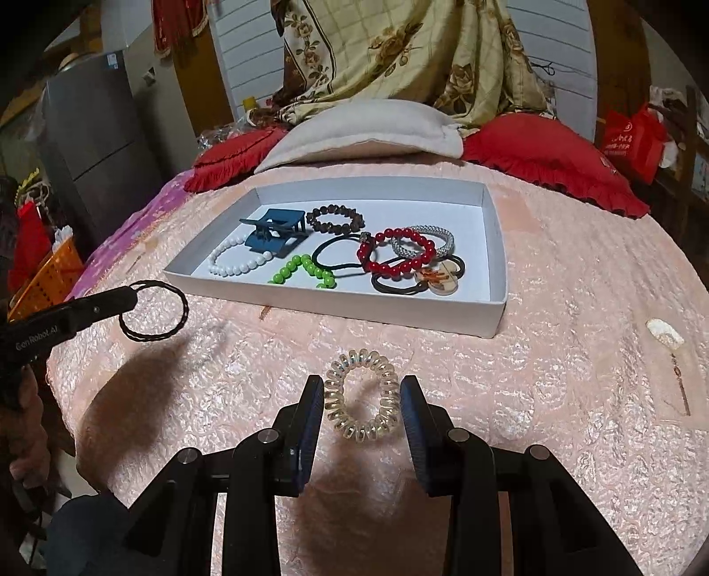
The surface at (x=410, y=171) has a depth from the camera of 40 cm.
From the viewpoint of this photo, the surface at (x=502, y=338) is 17 cm away.
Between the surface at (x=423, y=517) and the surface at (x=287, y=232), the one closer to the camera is the surface at (x=423, y=517).
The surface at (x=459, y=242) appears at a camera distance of 25 cm.
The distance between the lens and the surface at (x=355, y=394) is 16 cm.
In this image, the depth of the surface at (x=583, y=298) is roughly 18 cm.
